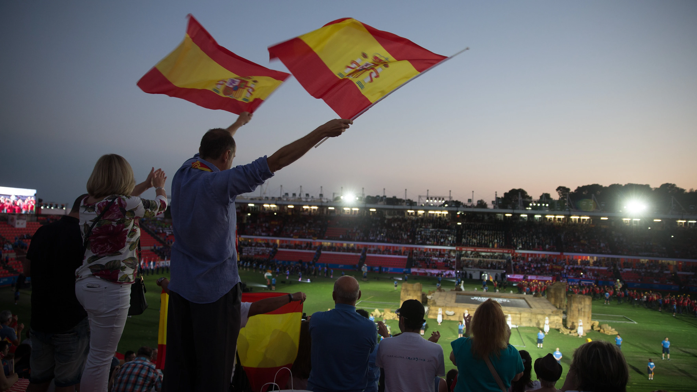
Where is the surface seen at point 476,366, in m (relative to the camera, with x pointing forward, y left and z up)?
(3.39, -1.09, -1.46)

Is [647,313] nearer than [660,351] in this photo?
No

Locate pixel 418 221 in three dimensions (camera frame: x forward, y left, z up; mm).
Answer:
(55750, -9819, -3596)

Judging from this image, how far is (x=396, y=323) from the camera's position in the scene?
21.3 m

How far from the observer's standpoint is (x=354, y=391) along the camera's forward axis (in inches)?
124

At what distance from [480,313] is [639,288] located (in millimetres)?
41969

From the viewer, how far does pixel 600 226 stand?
5141 cm

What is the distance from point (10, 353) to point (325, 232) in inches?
1868

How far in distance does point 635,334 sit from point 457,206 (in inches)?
1284

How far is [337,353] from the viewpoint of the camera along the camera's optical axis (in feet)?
10.3

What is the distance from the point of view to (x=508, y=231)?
168 feet

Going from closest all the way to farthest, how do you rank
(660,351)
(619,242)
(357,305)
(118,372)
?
(118,372) → (660,351) → (357,305) → (619,242)

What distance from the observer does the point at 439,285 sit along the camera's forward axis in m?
29.8

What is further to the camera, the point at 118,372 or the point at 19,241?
the point at 19,241

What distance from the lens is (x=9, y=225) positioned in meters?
37.1

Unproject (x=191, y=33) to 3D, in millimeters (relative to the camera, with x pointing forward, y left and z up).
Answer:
(4129, 1639, 1690)

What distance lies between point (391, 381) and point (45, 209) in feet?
188

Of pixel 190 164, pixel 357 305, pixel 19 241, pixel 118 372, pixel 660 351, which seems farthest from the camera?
pixel 19 241

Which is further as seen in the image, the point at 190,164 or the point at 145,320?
the point at 145,320

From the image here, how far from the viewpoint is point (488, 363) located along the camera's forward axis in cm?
333

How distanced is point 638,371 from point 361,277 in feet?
86.7

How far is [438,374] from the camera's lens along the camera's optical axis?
335 cm

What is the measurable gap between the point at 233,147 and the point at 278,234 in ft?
171
